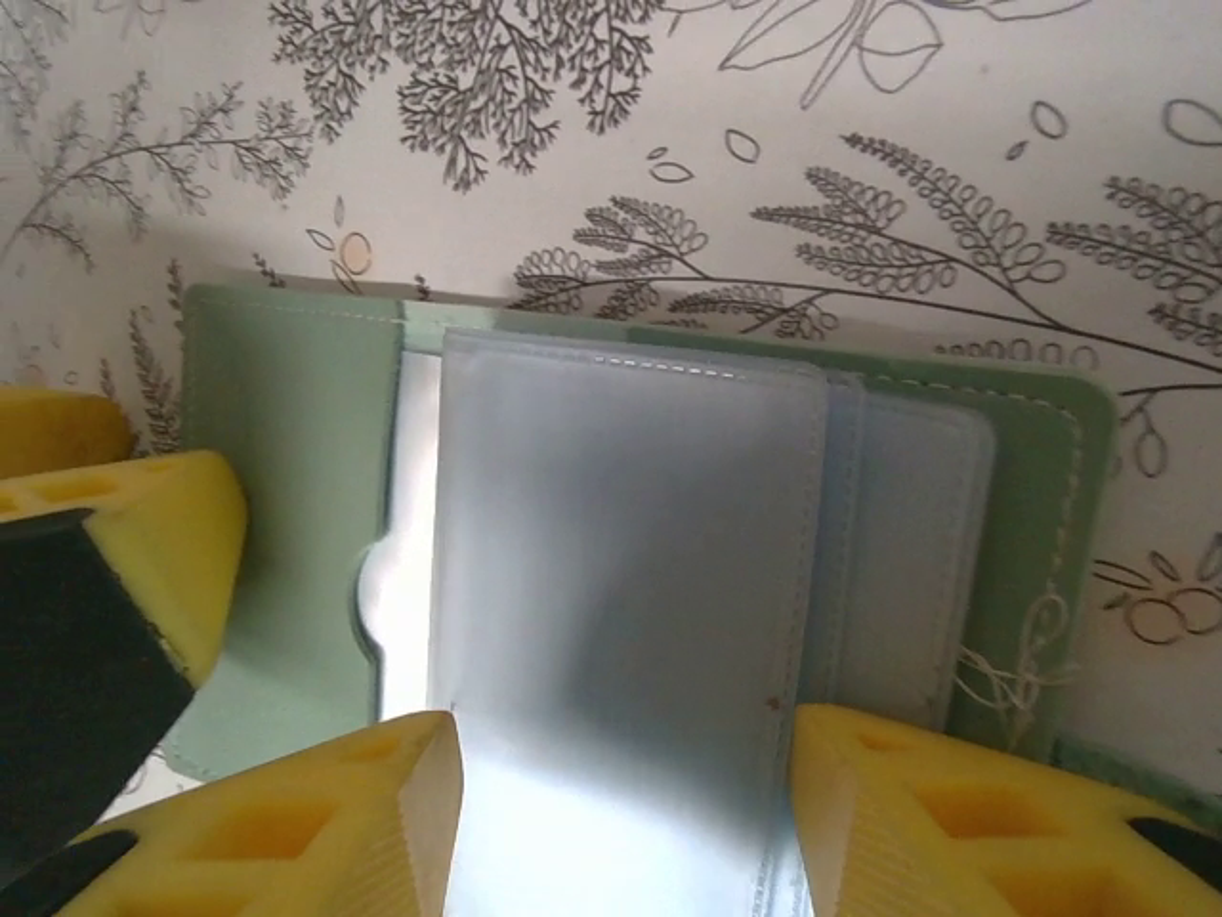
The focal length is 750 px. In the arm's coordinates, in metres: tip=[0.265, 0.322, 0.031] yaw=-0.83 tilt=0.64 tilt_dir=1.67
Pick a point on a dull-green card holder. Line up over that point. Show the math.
Dull-green card holder: at (289, 497)
Going straight down, the gripper lands at: (668, 708)
Gap right in the image ~ -0.081 m
Gap up in the image ~ 0.025 m
Image right, in the arm's axes = (cos(yaw), sin(yaw)) = (cos(-0.83), sin(-0.83)) = (0.675, -0.738)
Image up, in the arm's axes = (-sin(yaw), cos(yaw)) = (0.738, 0.675)
Move = gap right * image right + gap up * image up = -0.081 * (0.675, -0.738) + 0.025 * (0.738, 0.675) = (-0.036, 0.077) m
New position = tip + move = (0.265, 0.322) + (-0.036, 0.077) = (0.229, 0.399) m
Distance to move = sqrt((-0.036)**2 + 0.077**2) = 0.085 m
Lined up before moving (within 0.02 m)? 0.085 >= 0.02, so no
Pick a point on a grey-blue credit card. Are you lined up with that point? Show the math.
Grey-blue credit card: at (631, 575)
Going straight down, the gripper lands at: (668, 708)
Gap right in the image ~ -0.006 m
Gap up in the image ~ 0.019 m
Image right, in the arm's axes = (cos(yaw), sin(yaw)) = (cos(-0.83), sin(-0.83)) = (0.675, -0.738)
Image up, in the arm's axes = (-sin(yaw), cos(yaw)) = (0.738, 0.675)
Move = gap right * image right + gap up * image up = -0.006 * (0.675, -0.738) + 0.019 * (0.738, 0.675) = (0.010, 0.017) m
New position = tip + move = (0.265, 0.322) + (0.010, 0.017) = (0.275, 0.339) m
Distance to move = sqrt(0.010**2 + 0.017**2) = 0.01972 m
Lined up (within 0.02 m)? 0.01972 < 0.02, so yes
